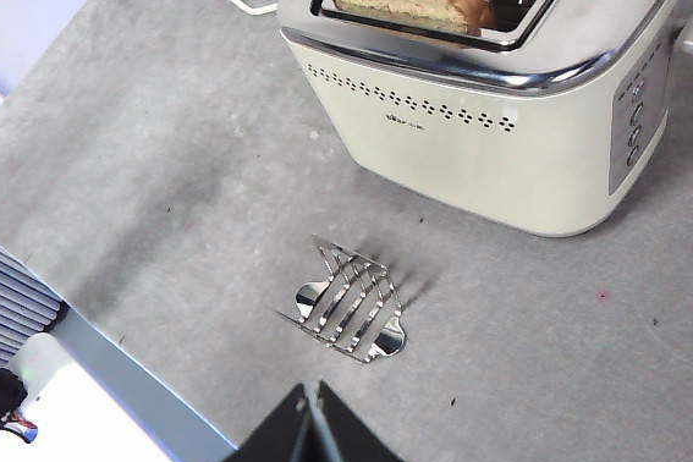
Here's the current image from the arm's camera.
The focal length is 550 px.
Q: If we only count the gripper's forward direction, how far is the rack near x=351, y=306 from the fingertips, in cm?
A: 34.1 cm
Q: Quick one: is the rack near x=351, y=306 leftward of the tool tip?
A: Nope
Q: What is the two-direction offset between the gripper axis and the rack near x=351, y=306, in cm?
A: Right: 3.5 cm, down: 11.6 cm
